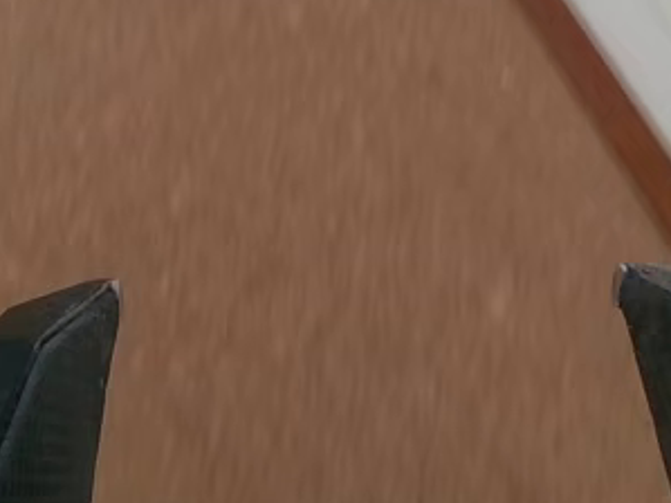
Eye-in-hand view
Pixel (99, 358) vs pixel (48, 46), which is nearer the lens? pixel (99, 358)
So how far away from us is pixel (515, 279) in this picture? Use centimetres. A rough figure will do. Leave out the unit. 25
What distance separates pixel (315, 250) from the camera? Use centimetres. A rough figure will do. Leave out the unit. 25
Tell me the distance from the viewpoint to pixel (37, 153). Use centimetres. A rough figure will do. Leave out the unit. 25
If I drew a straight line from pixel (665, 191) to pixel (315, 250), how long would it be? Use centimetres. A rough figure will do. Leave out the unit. 11
